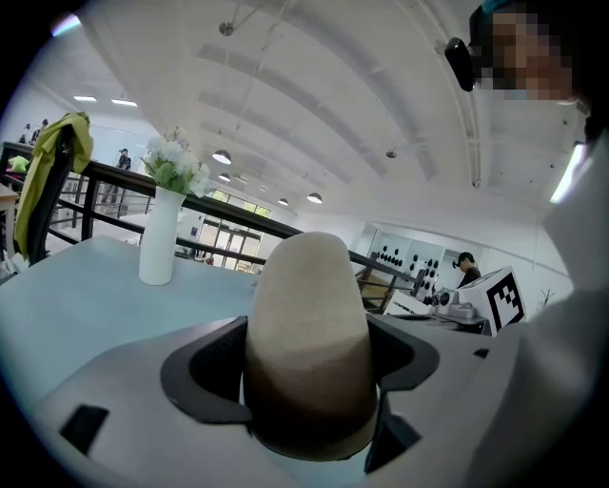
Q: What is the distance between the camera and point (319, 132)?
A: 3.23m
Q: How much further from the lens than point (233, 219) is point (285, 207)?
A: 6.77m
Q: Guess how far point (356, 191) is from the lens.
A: 4.65m
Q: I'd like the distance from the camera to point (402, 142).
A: 2.37m
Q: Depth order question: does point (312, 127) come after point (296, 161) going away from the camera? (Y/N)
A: N
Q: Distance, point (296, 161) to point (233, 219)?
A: 5.05m
